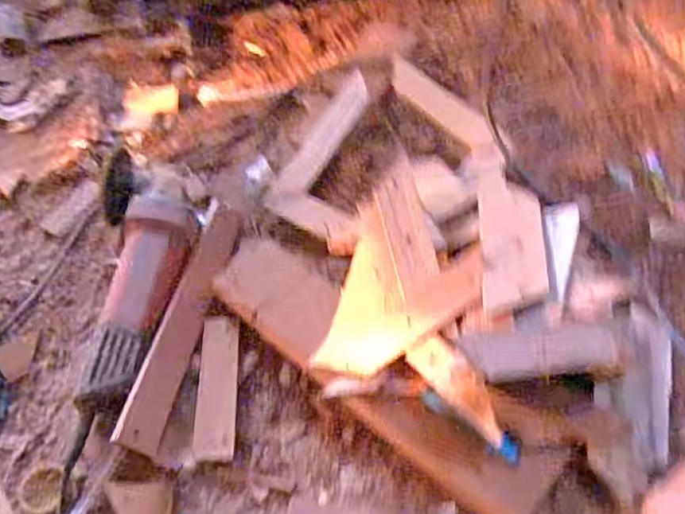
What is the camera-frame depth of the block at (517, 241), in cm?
53.3
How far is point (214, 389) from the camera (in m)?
0.56
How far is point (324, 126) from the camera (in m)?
0.73
